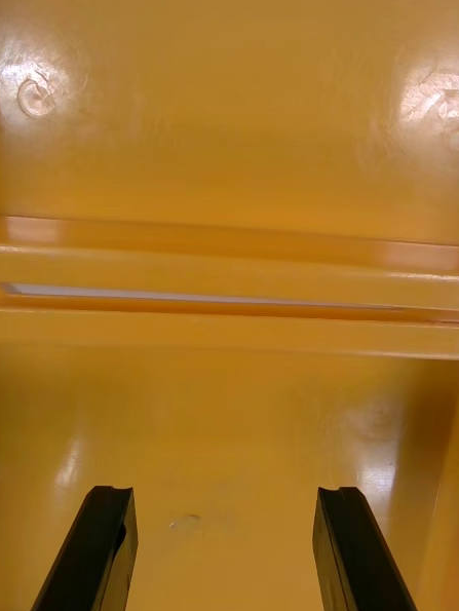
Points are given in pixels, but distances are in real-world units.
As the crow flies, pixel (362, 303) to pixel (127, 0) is 0.17 metres.
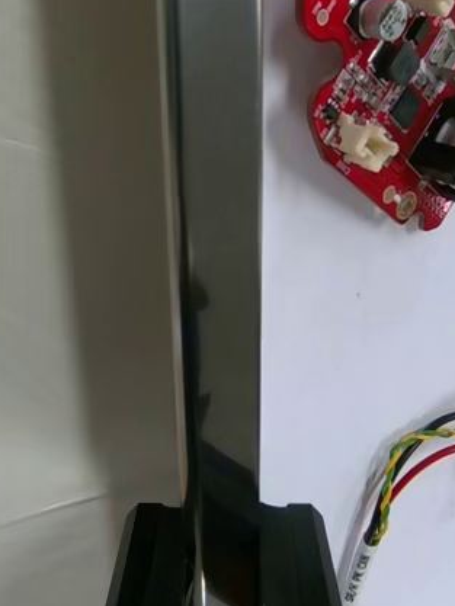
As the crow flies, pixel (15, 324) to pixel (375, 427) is 0.10 metres.
